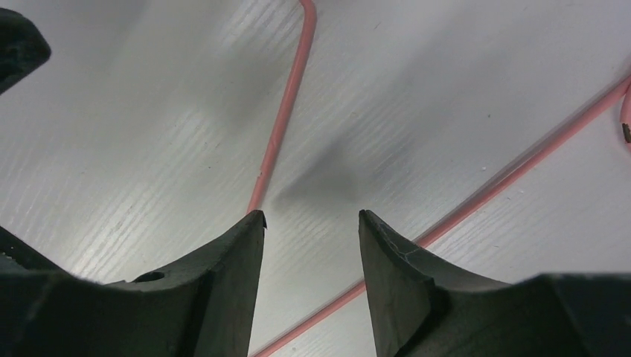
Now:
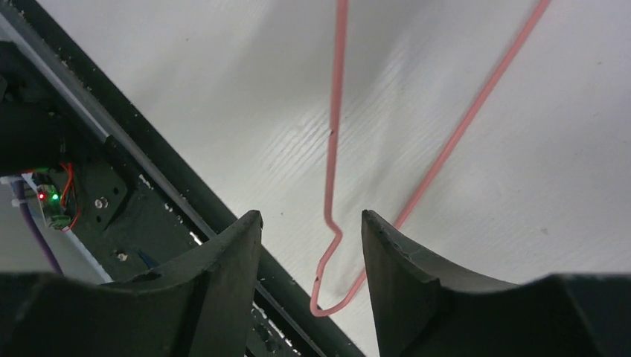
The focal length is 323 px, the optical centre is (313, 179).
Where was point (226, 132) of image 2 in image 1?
[46, 183]
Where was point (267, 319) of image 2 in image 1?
out of view
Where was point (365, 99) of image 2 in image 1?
[231, 146]
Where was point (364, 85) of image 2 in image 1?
[227, 129]
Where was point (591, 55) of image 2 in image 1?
[481, 107]
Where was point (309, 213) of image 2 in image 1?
hidden
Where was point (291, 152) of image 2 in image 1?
[144, 209]
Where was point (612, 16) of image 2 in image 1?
[500, 66]
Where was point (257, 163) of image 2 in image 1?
[101, 223]
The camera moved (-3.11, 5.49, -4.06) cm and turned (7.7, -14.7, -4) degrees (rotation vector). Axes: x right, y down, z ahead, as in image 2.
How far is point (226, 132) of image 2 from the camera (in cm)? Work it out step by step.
In image 1: (46, 183)
Lens distortion: small
Corrected for the turn = (46, 183) rotated by (-7.7, 14.7, 4) degrees = (161, 210)
Shift in y = 210 - 132 = 78 px
Pixels from centre = 210 - 179 = 31 px
Depth = (focal length · move down - pixels from centre · move ahead) / shift = (323 · 5.49 - 31 · (-4.06)) / 78 = (1773.27 - (-125.86)) / 78 = 1899.13 / 78 = 24.3 cm
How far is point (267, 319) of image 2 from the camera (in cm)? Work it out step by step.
In image 1: out of view, so can't triangulate
Estimated depth ≈ 26.3 cm
